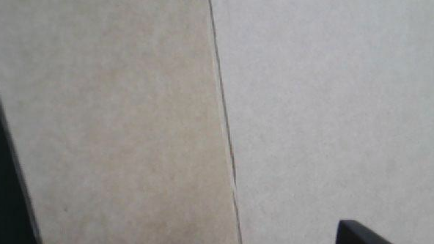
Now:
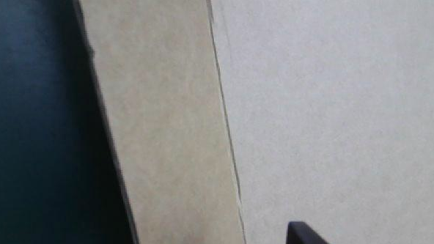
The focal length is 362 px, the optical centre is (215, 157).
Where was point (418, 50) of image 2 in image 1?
[431, 23]
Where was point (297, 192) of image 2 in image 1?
[297, 175]
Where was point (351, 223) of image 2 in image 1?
[353, 211]
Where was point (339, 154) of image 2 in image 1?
[344, 135]
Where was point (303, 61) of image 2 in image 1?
[309, 25]
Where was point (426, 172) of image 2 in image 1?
[432, 158]
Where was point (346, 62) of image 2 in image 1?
[356, 31]
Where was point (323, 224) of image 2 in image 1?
[324, 212]
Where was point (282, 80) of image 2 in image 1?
[286, 46]
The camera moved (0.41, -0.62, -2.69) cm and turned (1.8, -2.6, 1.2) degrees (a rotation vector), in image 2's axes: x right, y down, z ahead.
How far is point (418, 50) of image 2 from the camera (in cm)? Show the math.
In image 1: (431, 23)
Lens distortion: small
Corrected for the turn = (431, 23) rotated by (-1.8, 2.6, -1.2) degrees = (448, 27)
Parallax in x = 448 − 418 = 30 px
Pixels from centre = 448 − 215 = 233 px
Depth = (focal length × move right − pixels from centre × move ahead) ÷ parallax = (362 × 0.41 − 233 × (-2.69)) ÷ 30 = (148.42 − (-626.77)) ÷ 30 = 775.19 ÷ 30 = 25.8 cm
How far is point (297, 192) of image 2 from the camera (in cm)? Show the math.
In image 1: (297, 175)
Lens distortion: small
Corrected for the turn = (297, 175) rotated by (-1.8, 2.6, -1.2) degrees = (315, 185)
Parallax in x = 315 − 297 = 18 px
Pixels from centre = 315 − 215 = 100 px
Depth = (focal length × move right − pixels from centre × move ahead) ÷ parallax = (362 × 0.41 − 100 × (-2.69)) ÷ 18 = (148.42 − (-269)) ÷ 18 = 417.42 ÷ 18 = 23.2 cm
